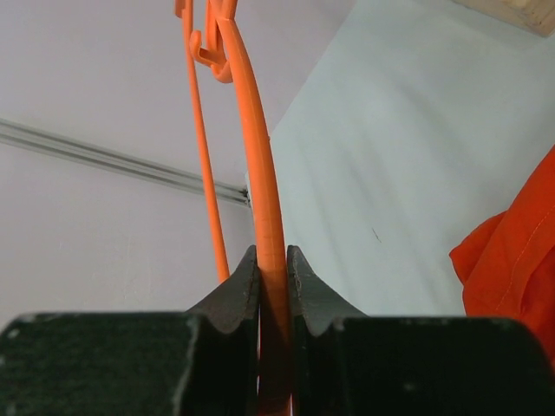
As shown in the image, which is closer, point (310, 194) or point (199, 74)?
point (310, 194)

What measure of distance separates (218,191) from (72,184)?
305mm

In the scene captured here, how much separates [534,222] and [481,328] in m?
0.263

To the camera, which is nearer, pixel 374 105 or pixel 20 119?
pixel 374 105

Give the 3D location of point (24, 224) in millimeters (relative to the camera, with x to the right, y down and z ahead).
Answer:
(-448, 23, 587)

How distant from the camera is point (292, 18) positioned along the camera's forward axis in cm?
58.9

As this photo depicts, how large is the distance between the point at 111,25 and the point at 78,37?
0.061 metres

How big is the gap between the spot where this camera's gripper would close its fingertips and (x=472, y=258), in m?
0.230

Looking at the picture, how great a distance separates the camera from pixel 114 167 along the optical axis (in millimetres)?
725

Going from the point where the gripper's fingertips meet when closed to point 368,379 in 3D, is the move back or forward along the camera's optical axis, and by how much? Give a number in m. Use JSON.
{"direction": "back", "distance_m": 0.115}

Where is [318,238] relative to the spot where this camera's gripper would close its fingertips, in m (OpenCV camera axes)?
(0.062, 0.026, 0.382)

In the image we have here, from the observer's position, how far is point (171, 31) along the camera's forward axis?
56.6 cm

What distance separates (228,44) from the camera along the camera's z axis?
0.148m

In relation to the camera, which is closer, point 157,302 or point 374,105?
point 374,105

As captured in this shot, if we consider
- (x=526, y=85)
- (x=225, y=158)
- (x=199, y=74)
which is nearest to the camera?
(x=526, y=85)

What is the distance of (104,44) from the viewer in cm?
56.1

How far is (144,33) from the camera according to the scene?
559mm

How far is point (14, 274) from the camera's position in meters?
0.538

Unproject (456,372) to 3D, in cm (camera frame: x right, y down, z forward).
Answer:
(1.6, 1.5, 3.1)

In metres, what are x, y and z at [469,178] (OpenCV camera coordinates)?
(0.194, -0.033, 0.345)

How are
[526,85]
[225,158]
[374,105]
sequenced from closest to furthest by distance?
[526,85] → [374,105] → [225,158]

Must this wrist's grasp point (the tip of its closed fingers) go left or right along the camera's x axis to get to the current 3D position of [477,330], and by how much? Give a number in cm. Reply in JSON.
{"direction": "right", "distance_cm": 2.1}

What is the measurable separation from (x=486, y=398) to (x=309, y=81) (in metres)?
0.694

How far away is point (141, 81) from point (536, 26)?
1.915ft

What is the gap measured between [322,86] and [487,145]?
13.92 inches

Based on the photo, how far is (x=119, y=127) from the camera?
2.230 feet

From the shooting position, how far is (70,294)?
55.2 cm
